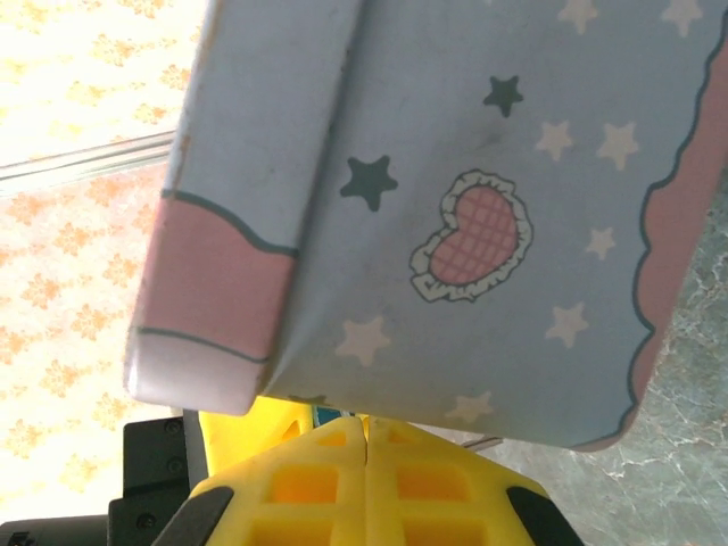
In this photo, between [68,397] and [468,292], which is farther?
[68,397]

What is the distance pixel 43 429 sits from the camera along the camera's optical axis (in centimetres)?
65.3

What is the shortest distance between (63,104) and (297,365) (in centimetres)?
73.1

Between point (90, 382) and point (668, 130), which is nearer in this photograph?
point (668, 130)

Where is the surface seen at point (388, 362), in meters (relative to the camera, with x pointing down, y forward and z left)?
(0.013, 0.063, -0.003)

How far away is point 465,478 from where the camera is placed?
6.7 cm

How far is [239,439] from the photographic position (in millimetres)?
111

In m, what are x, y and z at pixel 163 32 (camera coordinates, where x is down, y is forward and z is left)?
(-0.294, 0.547, 0.255)

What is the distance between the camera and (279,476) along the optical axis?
2.74 inches

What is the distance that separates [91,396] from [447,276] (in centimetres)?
77.3

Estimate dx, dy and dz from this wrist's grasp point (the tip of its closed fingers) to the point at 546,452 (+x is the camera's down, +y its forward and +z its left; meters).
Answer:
(0.059, 0.133, -0.091)

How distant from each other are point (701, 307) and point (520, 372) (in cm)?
8.8

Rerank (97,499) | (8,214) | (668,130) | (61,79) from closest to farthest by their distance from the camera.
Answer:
(668,130) < (61,79) < (97,499) < (8,214)

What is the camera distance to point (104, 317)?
69.8cm

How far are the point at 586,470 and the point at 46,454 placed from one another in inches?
29.53

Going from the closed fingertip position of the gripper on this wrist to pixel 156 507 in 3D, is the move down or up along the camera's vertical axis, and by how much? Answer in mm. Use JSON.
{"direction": "down", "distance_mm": 46}

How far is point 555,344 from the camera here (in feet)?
0.20

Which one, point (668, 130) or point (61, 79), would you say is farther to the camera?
point (61, 79)

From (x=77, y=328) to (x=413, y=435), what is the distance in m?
0.77

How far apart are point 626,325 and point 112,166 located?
0.84 m

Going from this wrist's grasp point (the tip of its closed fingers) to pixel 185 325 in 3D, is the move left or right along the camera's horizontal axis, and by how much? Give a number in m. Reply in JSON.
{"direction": "left", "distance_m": 0.022}

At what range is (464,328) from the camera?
6.2 centimetres

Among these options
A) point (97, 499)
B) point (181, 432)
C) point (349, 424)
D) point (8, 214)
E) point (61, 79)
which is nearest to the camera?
point (349, 424)

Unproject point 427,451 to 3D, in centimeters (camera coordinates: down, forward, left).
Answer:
(3.0, 7.4, -1.0)

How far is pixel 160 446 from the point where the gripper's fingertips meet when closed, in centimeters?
10.5

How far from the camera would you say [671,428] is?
141mm

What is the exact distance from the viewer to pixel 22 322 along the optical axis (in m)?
0.68
